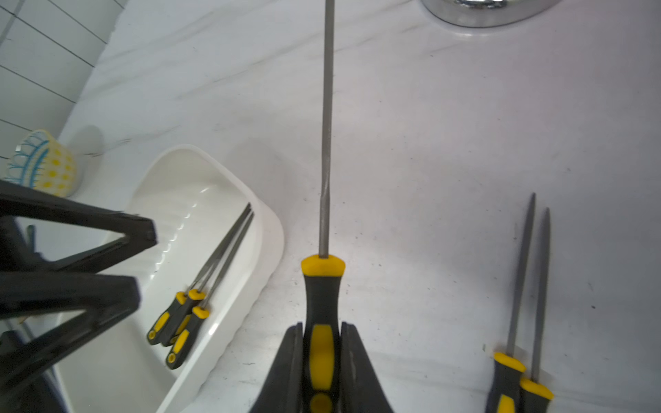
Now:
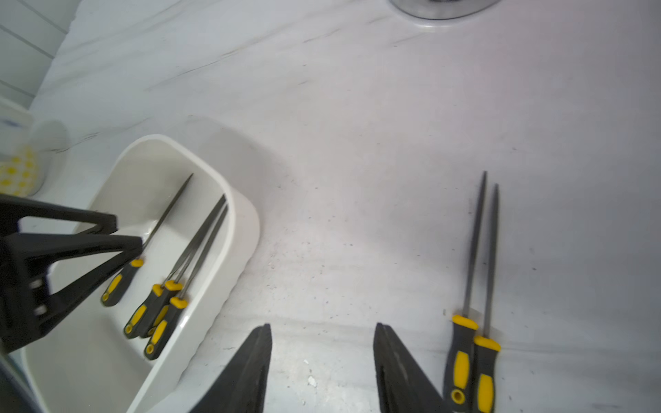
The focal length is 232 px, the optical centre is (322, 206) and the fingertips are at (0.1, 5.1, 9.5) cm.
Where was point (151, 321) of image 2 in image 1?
[174, 330]
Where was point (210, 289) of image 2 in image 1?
[236, 304]
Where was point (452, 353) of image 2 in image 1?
[493, 395]
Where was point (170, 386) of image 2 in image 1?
[190, 398]
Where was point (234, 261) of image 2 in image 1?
[258, 276]
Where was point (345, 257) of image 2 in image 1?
[374, 278]
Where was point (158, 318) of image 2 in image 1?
[180, 327]
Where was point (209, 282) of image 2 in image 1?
[235, 297]
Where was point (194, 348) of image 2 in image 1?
[214, 360]
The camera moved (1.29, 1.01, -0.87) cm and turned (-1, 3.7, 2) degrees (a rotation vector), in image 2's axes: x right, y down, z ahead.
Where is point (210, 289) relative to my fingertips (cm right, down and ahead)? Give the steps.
Same point in image 1: (236, 304)
Lens distortion: small
Without the rotation = (236, 304) rotated by (1, -3.7, -2) degrees = (223, 305)
Disparity in y = 305 - 289 = 16 px
Pixels from centre = 305 - 206 = 99 px
Depth = (focal length * move down - pixels from centre * move ahead) / disparity = (232 * 1.01 - 99 * (-0.87)) / 16 = (234.32 - (-86.13)) / 16 = 320.45 / 16 = 20.0 cm
Right of the camera ≈ -9.7 cm
Down from the camera ≈ 6.7 cm
Offset = (right, down, depth) - fingertips = (-9.7, 6.7, 20.0) - (0.1, 5.1, 9.5) = (-9.8, 1.6, 10.5) cm
Between the fingers? no
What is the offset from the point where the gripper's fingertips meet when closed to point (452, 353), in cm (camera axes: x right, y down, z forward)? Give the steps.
Same point in image 1: (493, 395)
Lens distortion: small
Without the rotation = (493, 395) rotated by (1, -3.7, -2) degrees = (475, 375)
Disparity in x = 475 - 452 = 23 px
Pixels from centre = 475 - 322 = 153 px
Depth = (focal length * move right - pixels from centre * move ahead) / disparity = (232 * 1.29 - 153 * (-0.87)) / 23 = (299.28 - (-133.11)) / 23 = 432.39 / 23 = 18.8 cm
Right of the camera ≈ 10.5 cm
Down from the camera ≈ 11.1 cm
Offset = (right, down, depth) - fingertips = (10.5, 11.1, 18.8) - (0.1, 5.1, 9.5) = (10.4, 6.0, 9.3) cm
Between the fingers? no
